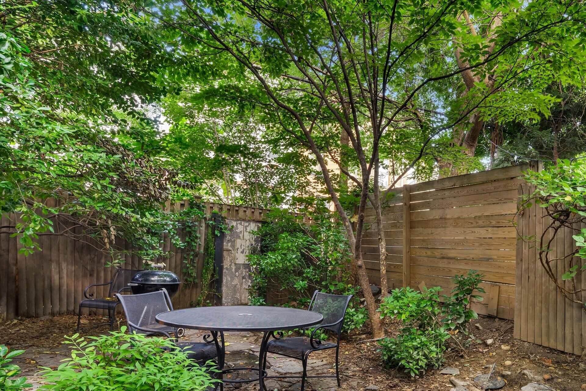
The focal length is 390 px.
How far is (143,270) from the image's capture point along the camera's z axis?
5160mm

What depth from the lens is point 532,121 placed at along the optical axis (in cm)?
741

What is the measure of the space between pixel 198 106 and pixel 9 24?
2829mm

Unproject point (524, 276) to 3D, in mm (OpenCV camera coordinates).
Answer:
(2161, 755, 3605)

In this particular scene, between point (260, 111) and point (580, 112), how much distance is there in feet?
20.9

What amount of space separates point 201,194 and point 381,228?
8.72m

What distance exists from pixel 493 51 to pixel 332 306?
9.74 ft

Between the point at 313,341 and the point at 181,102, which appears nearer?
the point at 313,341

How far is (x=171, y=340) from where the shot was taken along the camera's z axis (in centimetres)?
341

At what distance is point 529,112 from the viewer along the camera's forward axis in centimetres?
479

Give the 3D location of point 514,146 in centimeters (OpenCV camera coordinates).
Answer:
(457, -102, 800)

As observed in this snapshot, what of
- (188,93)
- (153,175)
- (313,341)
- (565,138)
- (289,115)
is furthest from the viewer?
(188,93)

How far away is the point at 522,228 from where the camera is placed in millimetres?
3672

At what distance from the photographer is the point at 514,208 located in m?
3.93

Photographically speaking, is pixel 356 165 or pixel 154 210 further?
pixel 356 165

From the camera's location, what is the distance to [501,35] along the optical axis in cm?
355

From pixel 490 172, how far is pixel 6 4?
4.83 m

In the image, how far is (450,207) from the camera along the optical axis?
4.78m

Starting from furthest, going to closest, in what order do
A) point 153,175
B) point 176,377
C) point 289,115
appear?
point 289,115 → point 153,175 → point 176,377

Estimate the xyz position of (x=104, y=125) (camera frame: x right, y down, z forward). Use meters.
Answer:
(-1.85, -0.69, 3.80)

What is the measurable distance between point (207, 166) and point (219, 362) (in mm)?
5966

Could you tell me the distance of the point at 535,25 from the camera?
3.42 meters

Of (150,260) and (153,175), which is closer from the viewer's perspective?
(153,175)
